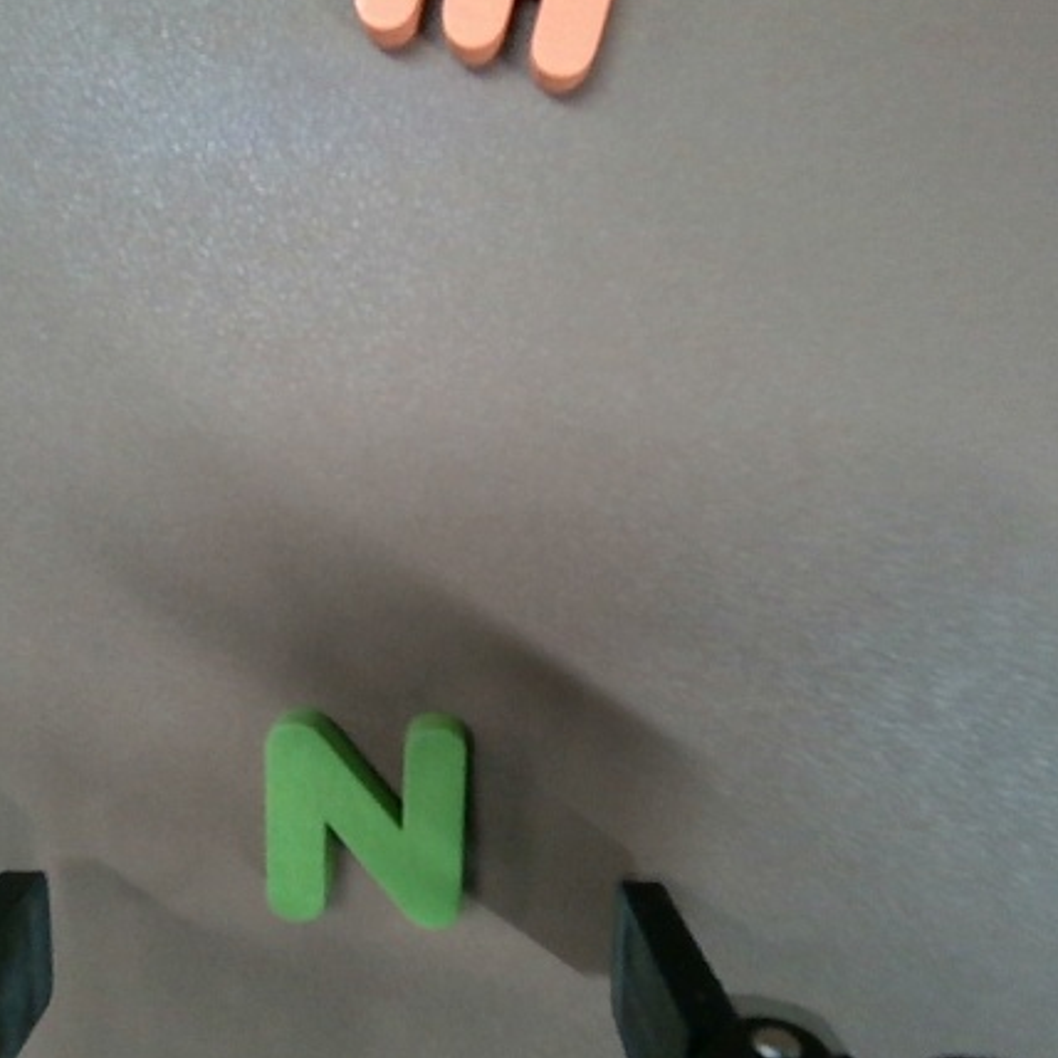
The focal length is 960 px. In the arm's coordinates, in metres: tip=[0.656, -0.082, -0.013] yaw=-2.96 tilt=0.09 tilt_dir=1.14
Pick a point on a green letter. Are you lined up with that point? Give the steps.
Green letter: at (322, 789)
Spot straight below the gripper: (333, 926)
Offset right in the picture ≈ 0.001 m
Offset up in the picture ≈ 0.031 m
Picture right, in the arm's axes = (cos(yaw), sin(yaw)) = (cos(-2.96), sin(-2.96)) = (-0.984, -0.181)
Picture up, in the arm's axes = (-sin(yaw), cos(yaw)) = (0.181, -0.984)
Move = offset right · picture right + offset up · picture up = 0.001 · (-0.984, -0.181) + 0.031 · (0.181, -0.984) = (0.005, -0.031) m
New position = tip + move = (0.656, -0.082) + (0.005, -0.031) = (0.661, -0.113) m
Distance to move = √(0.005² + (-0.031)²) = 0.031 m
Lined up (within 0.02 m)? 0.031 ≥ 0.02, so no
